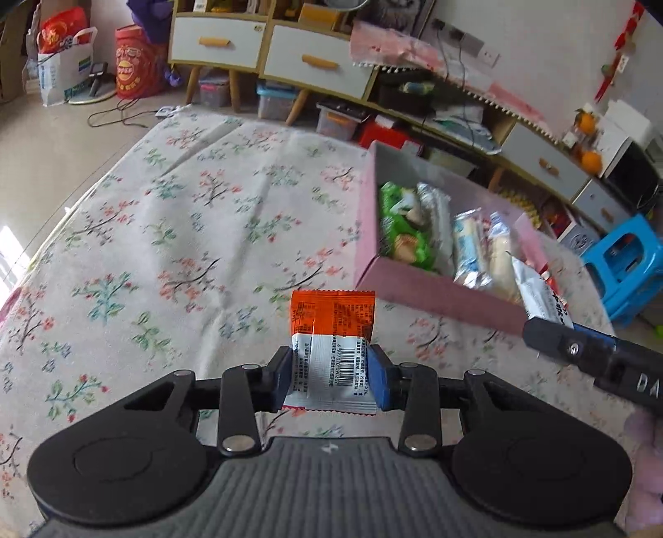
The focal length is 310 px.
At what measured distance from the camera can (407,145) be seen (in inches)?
40.52

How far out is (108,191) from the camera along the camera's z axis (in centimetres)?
24.3

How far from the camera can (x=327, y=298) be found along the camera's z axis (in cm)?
15.7

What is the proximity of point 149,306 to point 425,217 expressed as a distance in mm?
251

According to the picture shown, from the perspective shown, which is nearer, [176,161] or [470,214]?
[176,161]

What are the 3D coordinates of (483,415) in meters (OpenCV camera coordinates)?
(0.040, 0.034, 0.067)

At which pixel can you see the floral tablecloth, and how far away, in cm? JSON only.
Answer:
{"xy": [187, 232], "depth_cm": 24.1}

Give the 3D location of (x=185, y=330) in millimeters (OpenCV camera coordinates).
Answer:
(-98, 34, 194)

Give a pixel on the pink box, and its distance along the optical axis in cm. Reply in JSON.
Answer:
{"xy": [435, 296], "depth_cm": 24.6}

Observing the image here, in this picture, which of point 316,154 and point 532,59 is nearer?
point 316,154

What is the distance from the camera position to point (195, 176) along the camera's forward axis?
0.287 metres

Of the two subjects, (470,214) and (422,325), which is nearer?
(422,325)

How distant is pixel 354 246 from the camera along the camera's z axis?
0.937 feet

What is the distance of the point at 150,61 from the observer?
2.840ft

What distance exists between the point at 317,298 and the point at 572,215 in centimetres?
152.2

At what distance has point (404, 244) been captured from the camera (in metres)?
0.248

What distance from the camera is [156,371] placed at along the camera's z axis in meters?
0.172

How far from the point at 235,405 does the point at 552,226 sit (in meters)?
1.651

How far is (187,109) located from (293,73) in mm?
690
